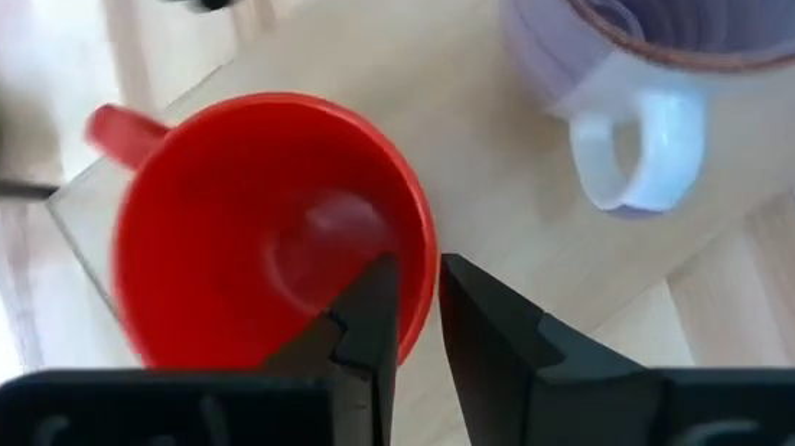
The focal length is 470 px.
Suppose the image were accidentally flipped horizontally. Would the purple cup at [632, 13] then show up to the right or left of the red cup at [243, 238]?
A) left B) right
-> A
If this shot were printed on clear film and looked at from the back, would the red cup at [243, 238] appear on the right or left of the purple cup at [632, 13]?
A) left B) right
-> B
